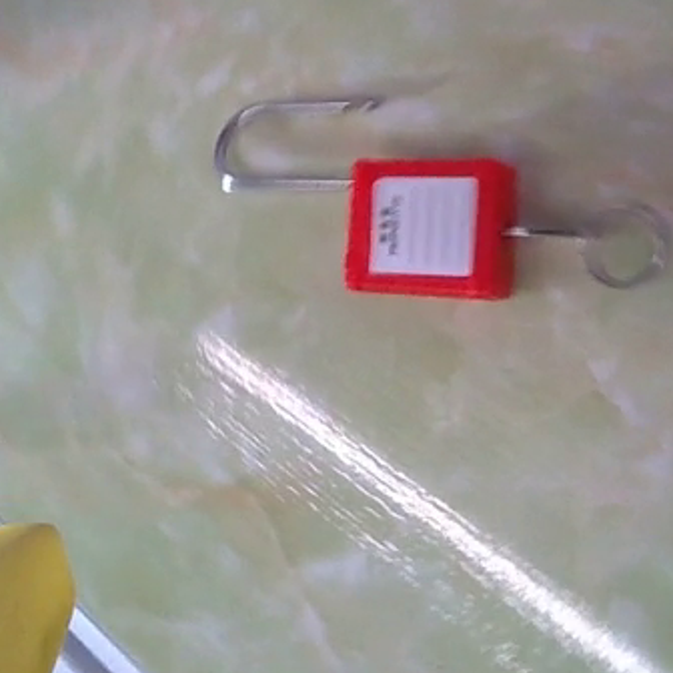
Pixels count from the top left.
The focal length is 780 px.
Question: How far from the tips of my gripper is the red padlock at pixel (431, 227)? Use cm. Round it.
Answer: 13 centimeters

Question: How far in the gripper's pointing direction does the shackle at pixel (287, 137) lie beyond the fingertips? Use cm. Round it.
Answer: 18 centimeters

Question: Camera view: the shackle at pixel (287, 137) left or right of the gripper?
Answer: Left

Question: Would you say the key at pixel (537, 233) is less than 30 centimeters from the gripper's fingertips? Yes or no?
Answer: Yes

